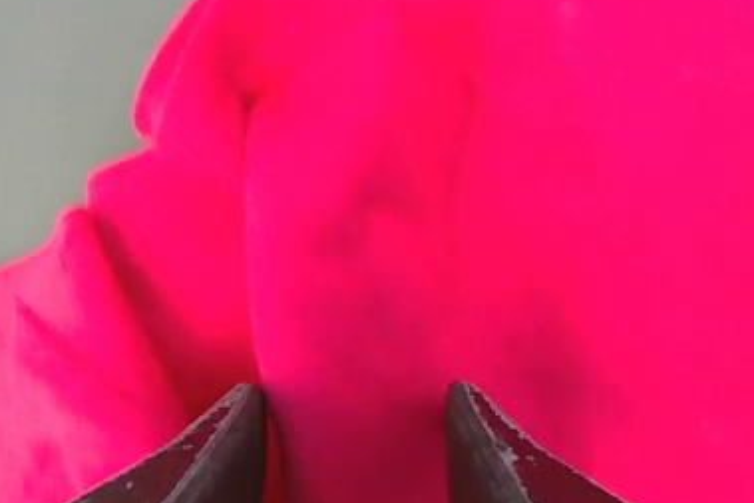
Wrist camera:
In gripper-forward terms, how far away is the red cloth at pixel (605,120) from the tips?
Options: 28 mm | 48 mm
48 mm
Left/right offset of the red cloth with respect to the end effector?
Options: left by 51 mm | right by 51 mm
right by 51 mm
